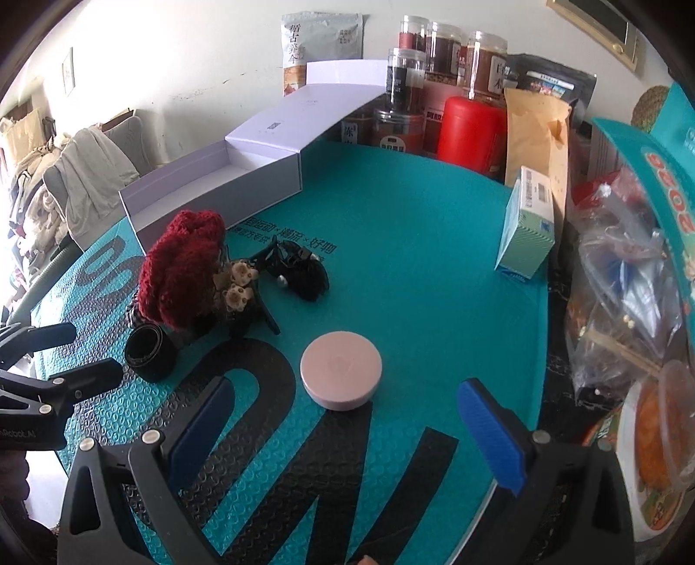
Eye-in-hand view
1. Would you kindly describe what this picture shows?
A gripper is held over a cluttered table with a teal mat printed with large black lettering, where various containers, hair accessories and packages are laid out.
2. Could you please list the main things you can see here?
Round pink case, open pale box, red fuzzy item, dark clips, jars, pouches, small carton, plastic bags
3. From the camera's point of view, is the red canister seen at (470,130) or the fluffy red scrunchie seen at (181,273) farther away?
the red canister
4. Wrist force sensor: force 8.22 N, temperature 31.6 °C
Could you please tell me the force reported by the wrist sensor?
8.22 N
5. What's the difference between how far the brown envelope seen at (534,143) is and how far the round pink case seen at (341,370) is from the camera (centimetres)?
7.7 cm
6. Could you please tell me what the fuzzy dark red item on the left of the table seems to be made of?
Soft, fluffy fabric or yarn
